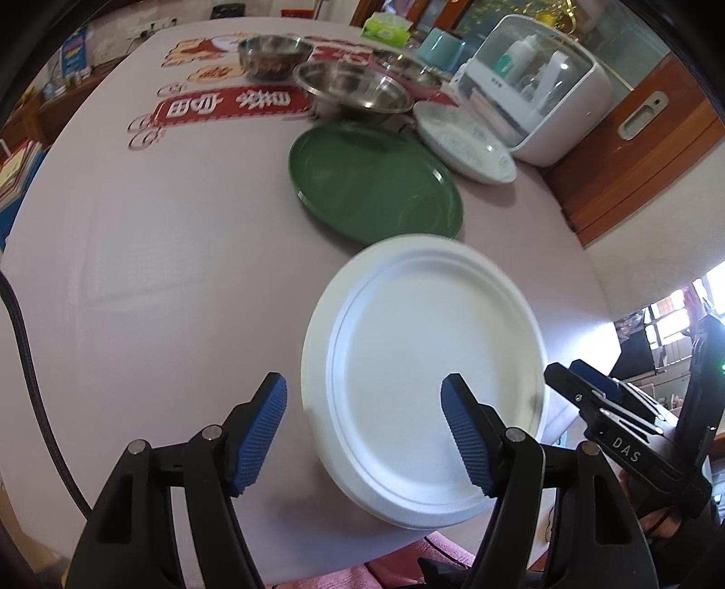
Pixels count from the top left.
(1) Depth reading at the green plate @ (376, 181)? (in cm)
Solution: 25.5
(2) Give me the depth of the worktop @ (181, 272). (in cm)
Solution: 17.0
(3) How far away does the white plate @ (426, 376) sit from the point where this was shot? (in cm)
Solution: 19.6
